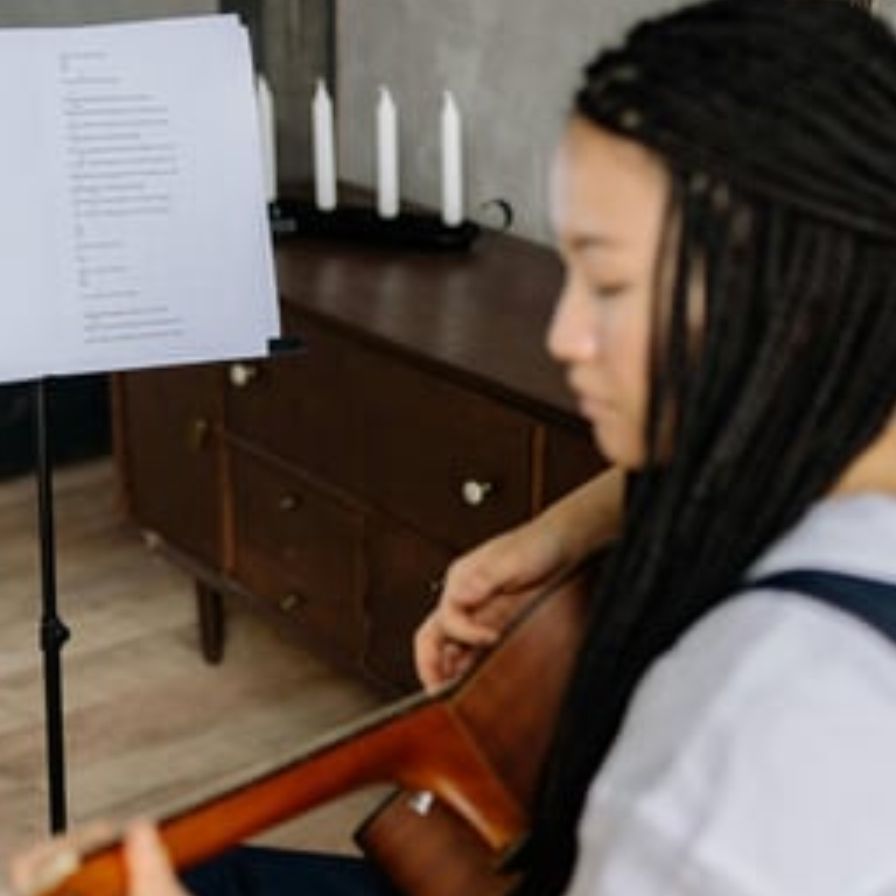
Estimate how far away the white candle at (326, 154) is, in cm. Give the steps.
Opposite edges: (320, 80), (326, 212)
True span ≈ 18.0 cm
Span in pixels = √((326 - 320)² + (212 - 80)²) = 132 px
Focal length ≈ 1990 px
Distance = focal length × true span / span in pixels = 1990 × 18.0 / 132 = 271.4 cm
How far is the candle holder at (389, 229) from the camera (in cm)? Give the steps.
Opposite edges: (270, 217), (477, 238)
True span ≈ 28.1 cm
Span in pixels = √((477 - 270)² + (238 - 217)²) = 208 px
Distance = focal length × true span / span in pixels = 1990 × 28.1 / 208 = 268.8 cm
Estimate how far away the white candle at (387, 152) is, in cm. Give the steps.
Opposite edges: (387, 87), (388, 218)
True span ≈ 17.3 cm
Span in pixels = √((388 - 387)² + (218 - 87)²) = 131 px
Distance = focal length × true span / span in pixels = 1990 × 17.3 / 131 = 262.8 cm
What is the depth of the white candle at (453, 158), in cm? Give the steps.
Opposite edges: (449, 89), (453, 226)
True span ≈ 17.9 cm
Span in pixels = √((453 - 449)² + (226 - 89)²) = 137 px
Distance = focal length × true span / span in pixels = 1990 × 17.9 / 137 = 260.0 cm
